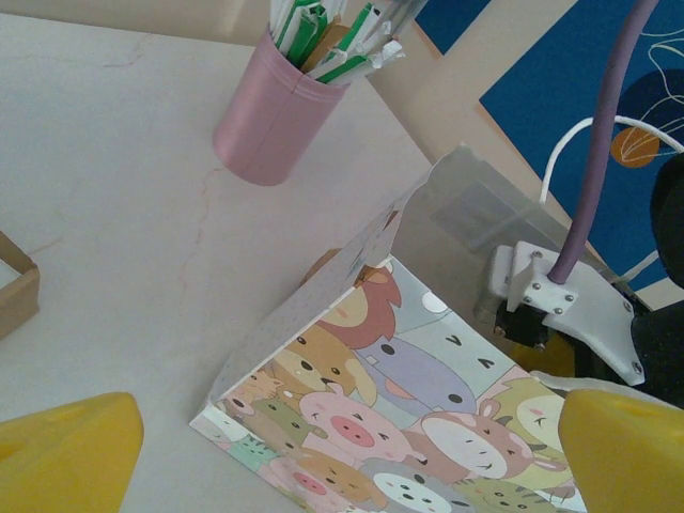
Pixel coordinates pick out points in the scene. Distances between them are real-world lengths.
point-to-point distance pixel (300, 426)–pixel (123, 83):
17 inches
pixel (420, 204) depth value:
10 inches
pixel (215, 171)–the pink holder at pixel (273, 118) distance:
4 inches
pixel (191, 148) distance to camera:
19 inches
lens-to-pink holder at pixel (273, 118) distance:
17 inches
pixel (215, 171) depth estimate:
19 inches
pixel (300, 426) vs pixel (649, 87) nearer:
Pixel (300, 426)
